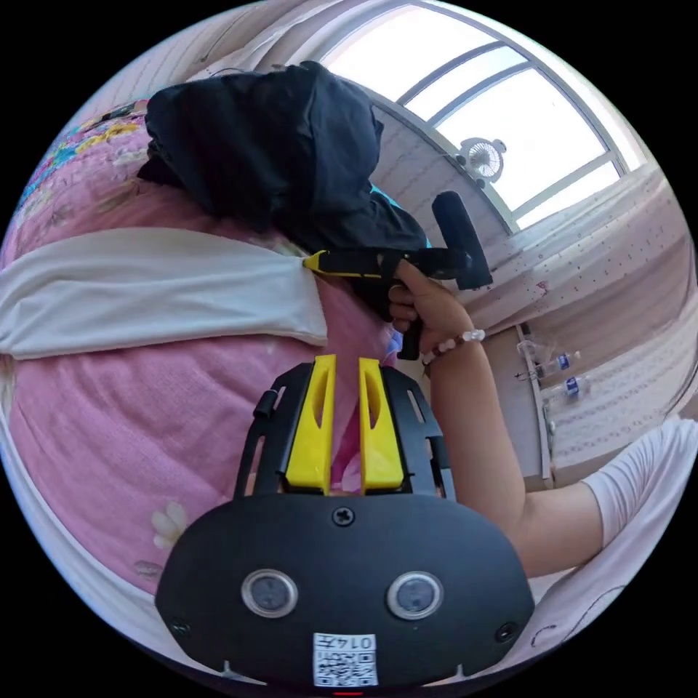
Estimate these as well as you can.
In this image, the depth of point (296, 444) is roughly 71 mm.
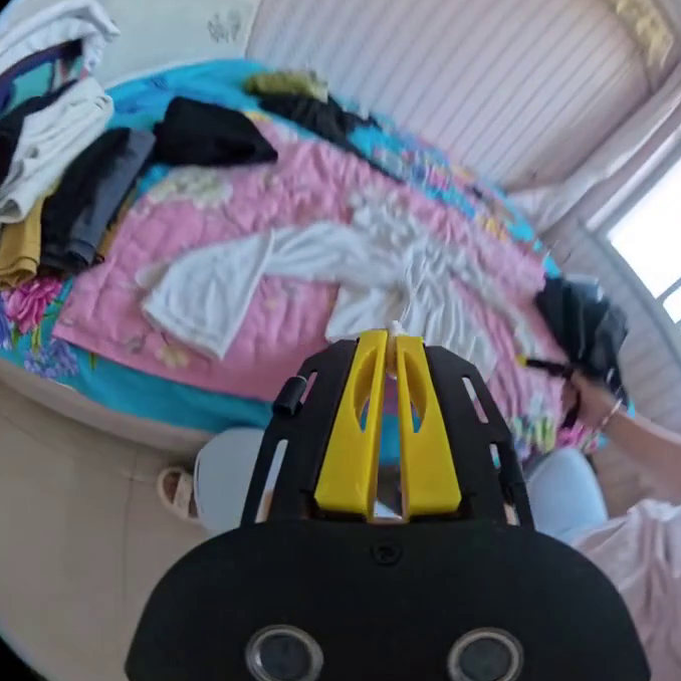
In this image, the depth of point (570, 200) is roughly 1981 mm.
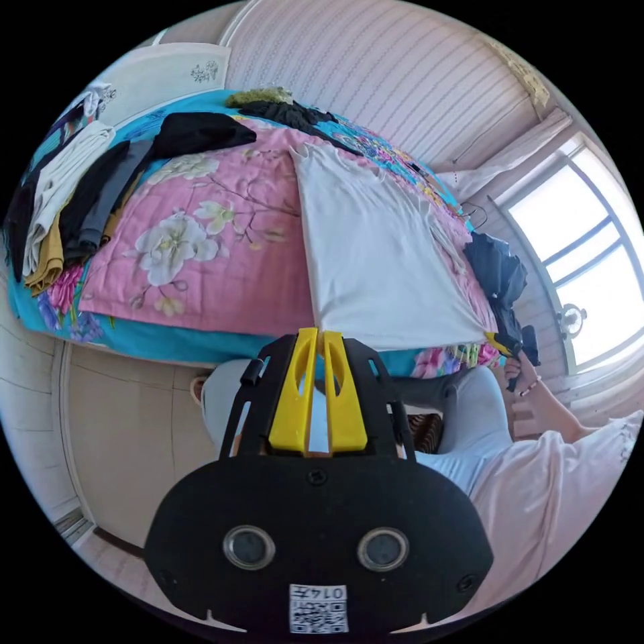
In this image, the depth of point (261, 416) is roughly 67 mm.
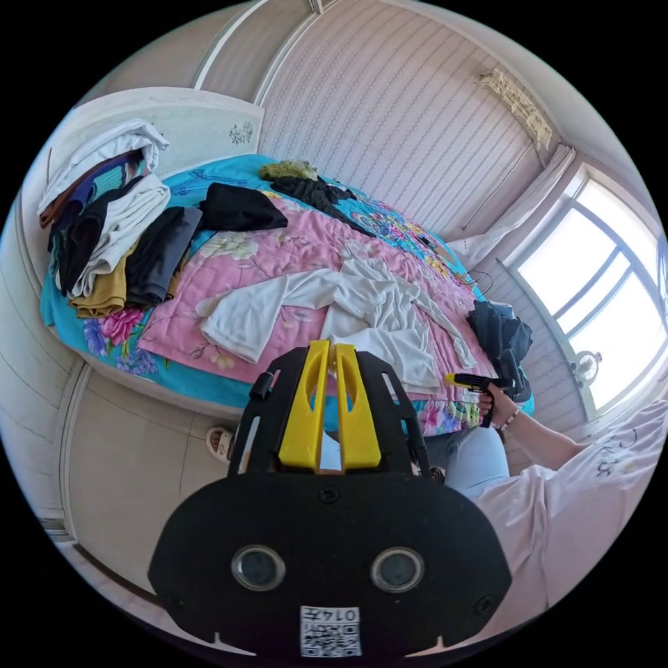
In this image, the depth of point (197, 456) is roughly 718 mm.
